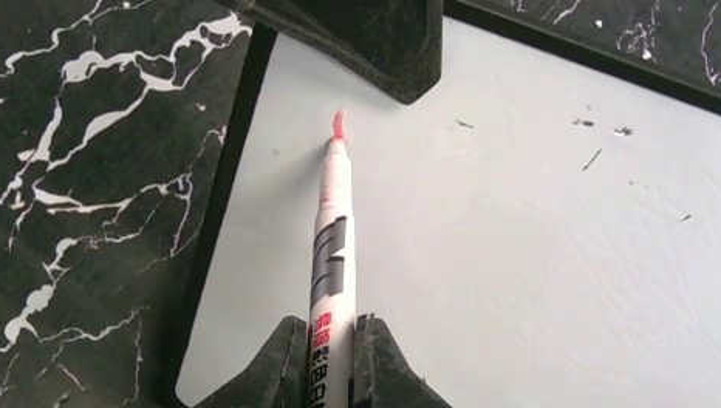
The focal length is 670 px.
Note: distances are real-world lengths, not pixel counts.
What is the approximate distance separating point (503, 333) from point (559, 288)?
30 millimetres

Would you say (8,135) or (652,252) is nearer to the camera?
(652,252)

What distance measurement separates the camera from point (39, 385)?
0.958 ft

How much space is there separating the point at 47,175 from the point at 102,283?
5.6cm

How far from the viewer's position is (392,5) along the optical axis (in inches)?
6.04

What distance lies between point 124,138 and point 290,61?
17.4 cm

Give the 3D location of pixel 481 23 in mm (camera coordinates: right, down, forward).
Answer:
(30, -44, 166)

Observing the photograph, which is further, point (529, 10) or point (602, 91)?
point (529, 10)

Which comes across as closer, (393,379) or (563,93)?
(393,379)

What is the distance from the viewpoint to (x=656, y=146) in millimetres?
191

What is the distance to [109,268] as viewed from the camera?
309 millimetres

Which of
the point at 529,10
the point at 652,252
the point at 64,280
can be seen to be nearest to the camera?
the point at 652,252

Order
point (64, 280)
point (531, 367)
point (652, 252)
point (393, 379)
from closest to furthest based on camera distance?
1. point (393, 379)
2. point (652, 252)
3. point (531, 367)
4. point (64, 280)

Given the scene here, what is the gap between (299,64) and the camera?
176 millimetres

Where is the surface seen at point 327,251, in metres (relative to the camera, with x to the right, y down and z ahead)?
(-0.008, 0.011, 0.154)

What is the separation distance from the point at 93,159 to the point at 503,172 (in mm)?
204

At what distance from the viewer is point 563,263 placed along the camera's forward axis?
223 mm

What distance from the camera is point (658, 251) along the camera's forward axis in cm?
21.8

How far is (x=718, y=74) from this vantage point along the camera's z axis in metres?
0.431

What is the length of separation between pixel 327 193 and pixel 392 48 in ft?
0.127

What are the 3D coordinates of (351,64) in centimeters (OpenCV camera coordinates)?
(-0.2, -3.3, 16.1)

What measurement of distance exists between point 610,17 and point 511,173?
262mm

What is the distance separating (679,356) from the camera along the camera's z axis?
0.844 feet
